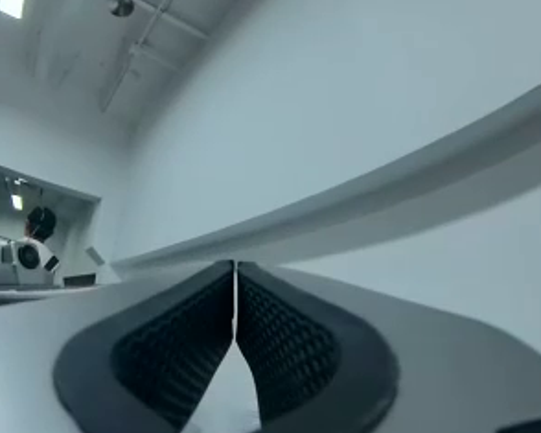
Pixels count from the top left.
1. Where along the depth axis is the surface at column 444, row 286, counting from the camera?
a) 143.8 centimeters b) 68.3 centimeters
b) 68.3 centimeters
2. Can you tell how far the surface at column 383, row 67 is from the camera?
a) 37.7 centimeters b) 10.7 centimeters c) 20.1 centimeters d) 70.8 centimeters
d) 70.8 centimeters
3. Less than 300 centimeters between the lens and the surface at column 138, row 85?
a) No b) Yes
b) Yes
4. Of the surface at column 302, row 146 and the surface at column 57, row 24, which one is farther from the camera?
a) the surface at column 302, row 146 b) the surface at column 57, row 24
b) the surface at column 57, row 24
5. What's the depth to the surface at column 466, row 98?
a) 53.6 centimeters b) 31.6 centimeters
a) 53.6 centimeters
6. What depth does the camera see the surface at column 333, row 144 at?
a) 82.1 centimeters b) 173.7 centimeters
a) 82.1 centimeters
